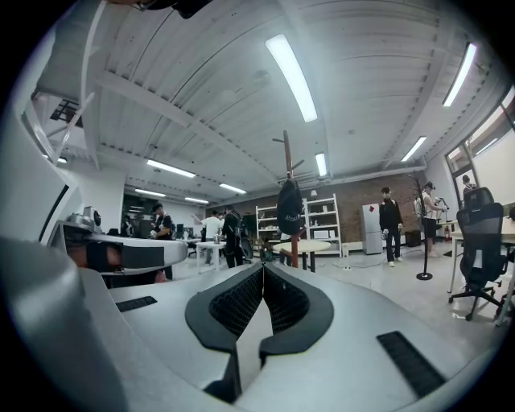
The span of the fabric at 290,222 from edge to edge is twelve centimetres.
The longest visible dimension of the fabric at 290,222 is twenty-seven centimetres.
